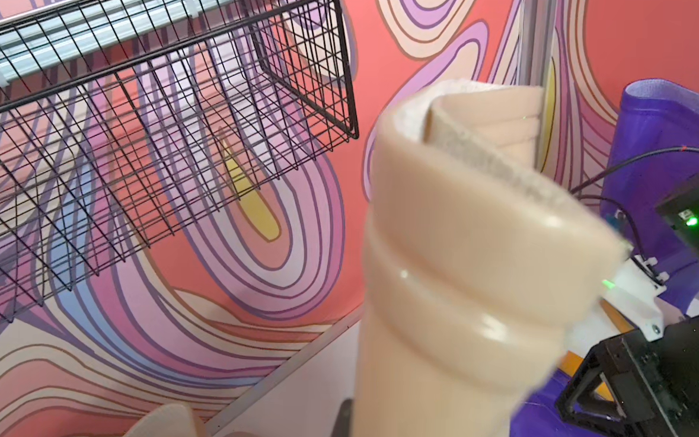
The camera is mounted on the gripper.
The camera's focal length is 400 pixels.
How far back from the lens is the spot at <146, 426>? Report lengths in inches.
approximately 9.6 inches
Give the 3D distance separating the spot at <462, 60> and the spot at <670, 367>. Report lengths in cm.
approximately 41.9 centimeters
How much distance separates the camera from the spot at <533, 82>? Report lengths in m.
approximately 0.608 meters
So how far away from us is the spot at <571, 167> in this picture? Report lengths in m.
approximately 0.661 meters
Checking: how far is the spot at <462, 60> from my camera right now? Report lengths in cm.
approximately 54.4 centimeters
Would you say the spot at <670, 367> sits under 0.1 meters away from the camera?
no
